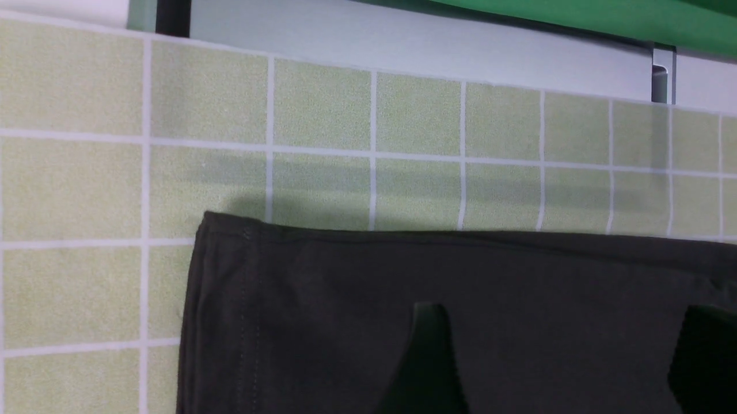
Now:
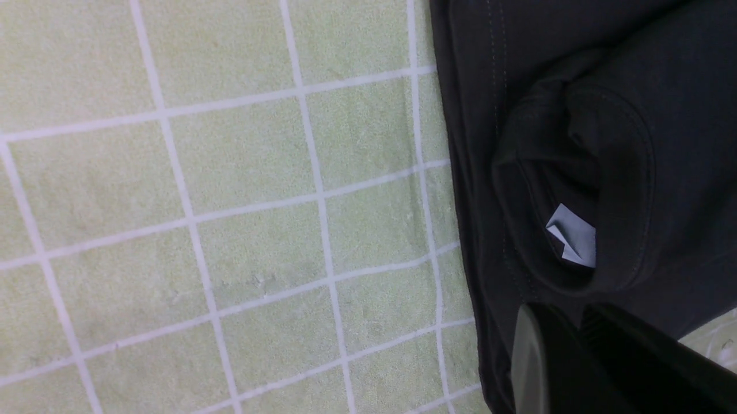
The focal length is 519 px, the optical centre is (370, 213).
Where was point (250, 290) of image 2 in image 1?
out of view
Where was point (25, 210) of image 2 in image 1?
out of view
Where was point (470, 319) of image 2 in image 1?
out of view
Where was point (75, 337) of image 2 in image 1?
out of view
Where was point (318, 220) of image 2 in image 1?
out of view
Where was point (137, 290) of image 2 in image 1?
out of view
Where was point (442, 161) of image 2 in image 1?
out of view
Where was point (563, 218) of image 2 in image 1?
out of view
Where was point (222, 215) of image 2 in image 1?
out of view
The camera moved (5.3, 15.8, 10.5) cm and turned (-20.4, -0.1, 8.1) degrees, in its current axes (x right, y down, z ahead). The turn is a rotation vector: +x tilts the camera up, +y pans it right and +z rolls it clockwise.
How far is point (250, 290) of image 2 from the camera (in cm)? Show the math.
Same point in image 1: out of view, so can't triangulate
Estimated depth ≈ 20.3 cm
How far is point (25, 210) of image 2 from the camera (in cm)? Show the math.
Same point in image 1: out of view, so can't triangulate
Estimated depth ≈ 16.5 cm
